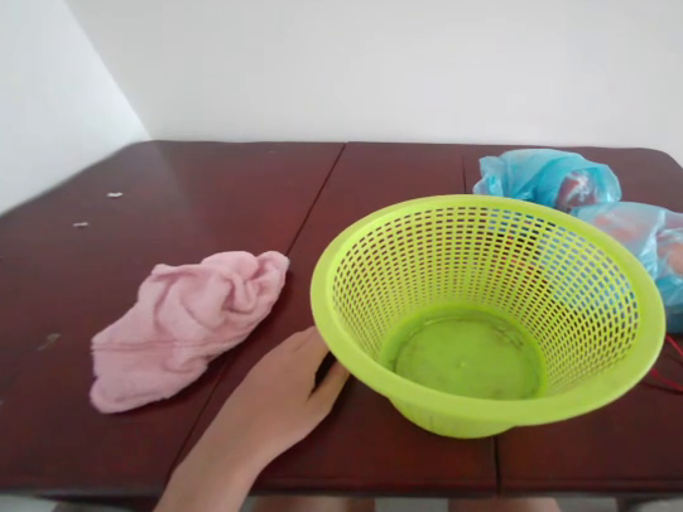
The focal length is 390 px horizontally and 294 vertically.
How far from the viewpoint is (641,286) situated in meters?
0.268

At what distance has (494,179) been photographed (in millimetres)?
558

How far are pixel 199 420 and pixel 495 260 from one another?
359mm

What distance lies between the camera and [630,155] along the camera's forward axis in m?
0.822

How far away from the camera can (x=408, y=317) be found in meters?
0.495

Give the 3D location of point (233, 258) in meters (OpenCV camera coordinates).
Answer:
(-0.135, 0.000, 0.580)

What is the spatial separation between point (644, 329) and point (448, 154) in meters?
0.735

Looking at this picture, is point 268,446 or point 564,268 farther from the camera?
point 268,446

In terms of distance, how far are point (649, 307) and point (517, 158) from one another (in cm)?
48.0

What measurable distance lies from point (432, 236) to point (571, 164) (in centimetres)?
33.1

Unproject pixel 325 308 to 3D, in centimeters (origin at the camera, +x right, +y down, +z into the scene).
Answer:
(-0.7, 4.5, 29.0)

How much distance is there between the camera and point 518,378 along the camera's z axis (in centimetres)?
43.5

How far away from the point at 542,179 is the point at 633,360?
44.0 cm

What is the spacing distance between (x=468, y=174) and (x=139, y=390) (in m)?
0.674

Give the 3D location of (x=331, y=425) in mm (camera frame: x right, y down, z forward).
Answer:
(-2, 225, 466)

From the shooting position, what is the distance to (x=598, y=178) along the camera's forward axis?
1.758 ft

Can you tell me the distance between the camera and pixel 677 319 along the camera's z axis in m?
0.438

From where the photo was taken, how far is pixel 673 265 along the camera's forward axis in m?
0.418

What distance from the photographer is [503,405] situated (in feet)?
0.743
